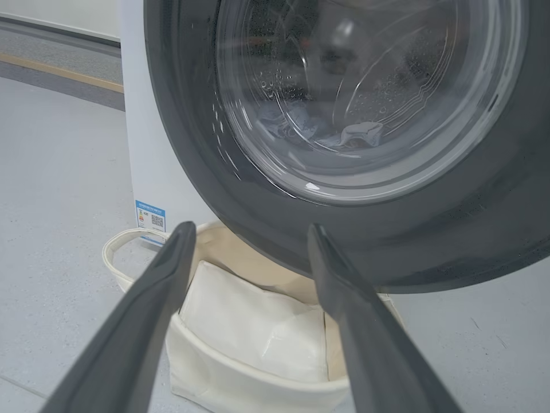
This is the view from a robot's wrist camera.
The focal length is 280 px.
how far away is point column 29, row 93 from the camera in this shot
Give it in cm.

around 121.7cm

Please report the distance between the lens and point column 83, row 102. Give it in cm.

around 124.8cm

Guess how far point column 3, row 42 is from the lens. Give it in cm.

around 132.5cm

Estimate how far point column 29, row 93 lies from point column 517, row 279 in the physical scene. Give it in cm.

around 211.4cm

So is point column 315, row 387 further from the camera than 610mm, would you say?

no

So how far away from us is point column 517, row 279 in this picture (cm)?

around 91.3cm

